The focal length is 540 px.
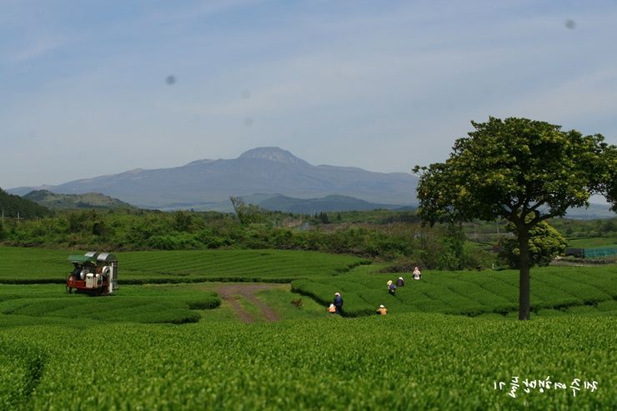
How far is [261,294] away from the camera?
5400 centimetres

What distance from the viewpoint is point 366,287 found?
52.0 metres

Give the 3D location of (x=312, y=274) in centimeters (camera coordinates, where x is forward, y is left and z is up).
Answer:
(7106, -50, -914)

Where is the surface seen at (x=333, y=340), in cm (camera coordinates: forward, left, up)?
(2047, -94, -514)

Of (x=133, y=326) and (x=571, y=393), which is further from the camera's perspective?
(x=133, y=326)

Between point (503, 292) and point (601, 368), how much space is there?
3636 centimetres

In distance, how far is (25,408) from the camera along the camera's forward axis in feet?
41.9

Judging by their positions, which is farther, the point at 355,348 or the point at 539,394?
the point at 355,348

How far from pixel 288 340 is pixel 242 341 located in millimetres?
2136

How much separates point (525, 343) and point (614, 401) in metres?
7.60

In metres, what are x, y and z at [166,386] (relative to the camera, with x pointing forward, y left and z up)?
(11.84, 3.13, -3.98)

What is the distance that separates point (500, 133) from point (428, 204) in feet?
22.3

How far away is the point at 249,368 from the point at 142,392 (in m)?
3.02

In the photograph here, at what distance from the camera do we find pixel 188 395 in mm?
10617

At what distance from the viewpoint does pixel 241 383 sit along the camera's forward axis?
11664mm

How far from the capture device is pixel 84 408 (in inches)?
425

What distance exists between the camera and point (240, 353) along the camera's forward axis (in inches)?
705

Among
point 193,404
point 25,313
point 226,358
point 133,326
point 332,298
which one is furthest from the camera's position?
point 332,298

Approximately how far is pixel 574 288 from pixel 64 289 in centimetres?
4910

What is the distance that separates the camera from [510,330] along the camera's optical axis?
21188 mm

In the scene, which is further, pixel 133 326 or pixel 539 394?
pixel 133 326

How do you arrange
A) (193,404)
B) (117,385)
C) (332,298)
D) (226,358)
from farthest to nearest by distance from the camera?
(332,298) → (226,358) → (117,385) → (193,404)

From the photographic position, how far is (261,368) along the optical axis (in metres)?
13.8
